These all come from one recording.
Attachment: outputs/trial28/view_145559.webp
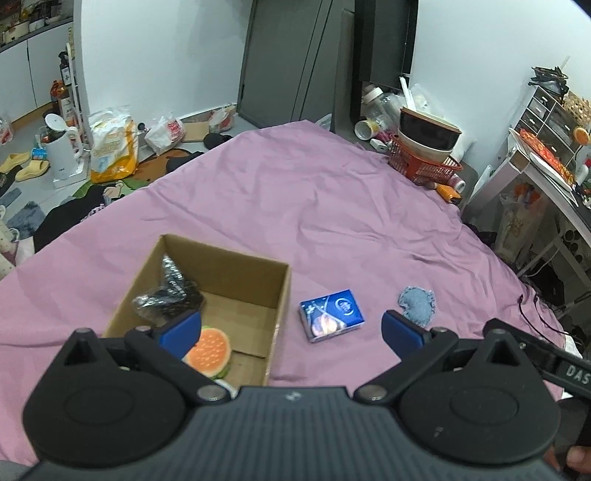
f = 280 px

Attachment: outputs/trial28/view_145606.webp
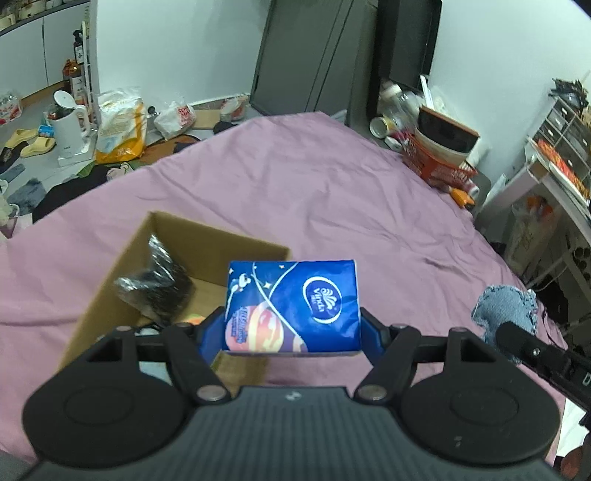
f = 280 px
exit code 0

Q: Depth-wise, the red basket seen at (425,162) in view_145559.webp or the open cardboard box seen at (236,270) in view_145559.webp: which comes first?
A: In the depth comparison of the red basket seen at (425,162) in view_145559.webp and the open cardboard box seen at (236,270) in view_145559.webp, the closer one is the open cardboard box.
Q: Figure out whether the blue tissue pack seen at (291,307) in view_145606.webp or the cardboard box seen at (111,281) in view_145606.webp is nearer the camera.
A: Between the cardboard box seen at (111,281) in view_145606.webp and the blue tissue pack seen at (291,307) in view_145606.webp, the lens is nearest to the blue tissue pack.
